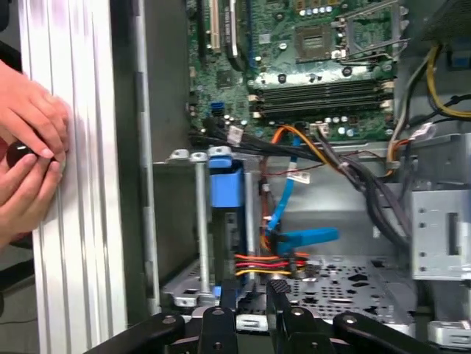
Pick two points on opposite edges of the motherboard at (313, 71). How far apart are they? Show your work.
Actual span ≈ 24.8 cm
Edges: (189, 71), (394, 71)
Span in the image = 394 - 189 = 205 px
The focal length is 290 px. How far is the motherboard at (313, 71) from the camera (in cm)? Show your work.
Distance = focal length · actual span / span in the image = 290 · 24.8 / 205 = 35.1 cm
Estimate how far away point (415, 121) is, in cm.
33.2
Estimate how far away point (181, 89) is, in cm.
35.3
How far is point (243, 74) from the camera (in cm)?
36.9
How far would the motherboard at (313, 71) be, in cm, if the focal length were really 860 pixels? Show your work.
Distance = focal length · actual span / span in the image = 860 · 24.8 / 205 = 104.0 cm
